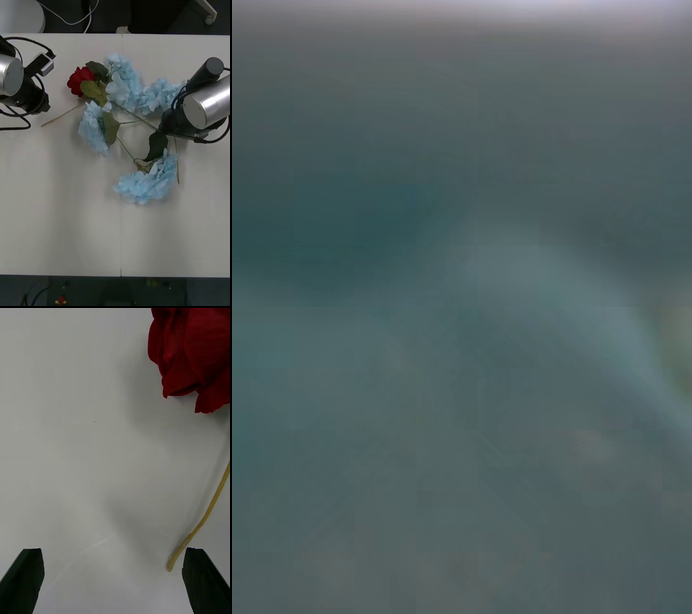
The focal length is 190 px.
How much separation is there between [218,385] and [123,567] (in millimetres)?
159

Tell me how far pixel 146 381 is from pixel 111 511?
0.115 m

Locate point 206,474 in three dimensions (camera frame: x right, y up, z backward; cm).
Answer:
(7.5, -1.1, -15.1)

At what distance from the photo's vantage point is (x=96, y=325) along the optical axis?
15.9 cm

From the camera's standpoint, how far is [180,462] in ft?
0.506

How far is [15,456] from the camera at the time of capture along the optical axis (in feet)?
0.584

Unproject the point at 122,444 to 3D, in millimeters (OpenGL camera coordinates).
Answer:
(7, 14, -161)

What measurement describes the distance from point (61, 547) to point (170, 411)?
6.15 inches

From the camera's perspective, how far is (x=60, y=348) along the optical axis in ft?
0.543

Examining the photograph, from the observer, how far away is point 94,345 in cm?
16.1

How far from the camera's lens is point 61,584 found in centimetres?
17.7

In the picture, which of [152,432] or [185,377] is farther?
[152,432]

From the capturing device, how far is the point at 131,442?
0.160m

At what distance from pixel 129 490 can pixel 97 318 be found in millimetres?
151

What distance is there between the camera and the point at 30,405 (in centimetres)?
17.3

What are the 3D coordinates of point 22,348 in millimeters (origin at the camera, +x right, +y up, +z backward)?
(-84, 105, -171)

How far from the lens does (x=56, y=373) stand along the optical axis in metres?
0.167

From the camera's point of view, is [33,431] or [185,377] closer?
[185,377]

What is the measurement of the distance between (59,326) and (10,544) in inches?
8.26

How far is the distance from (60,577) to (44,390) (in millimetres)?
176

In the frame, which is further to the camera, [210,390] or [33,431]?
[33,431]
